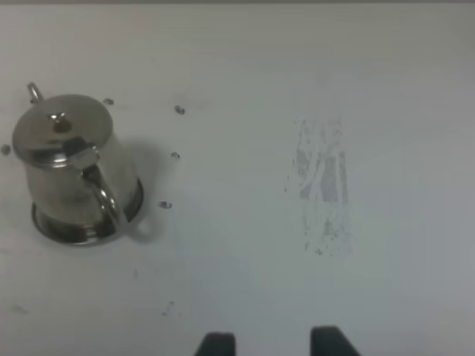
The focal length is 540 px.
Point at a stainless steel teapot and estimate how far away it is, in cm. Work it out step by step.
Position in the image: (86, 191)
Edge pixels: (58, 96), (97, 241)
Size in the image = √((97 − 58)² + (241 − 96)²) = 150 px
True size ≈ 11.8 cm
Distance = focal length × true size / size in the image = 540 × 11.8 / 150 = 42.5 cm
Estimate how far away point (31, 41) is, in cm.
64.1
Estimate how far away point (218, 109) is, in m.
0.555
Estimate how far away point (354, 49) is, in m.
0.615
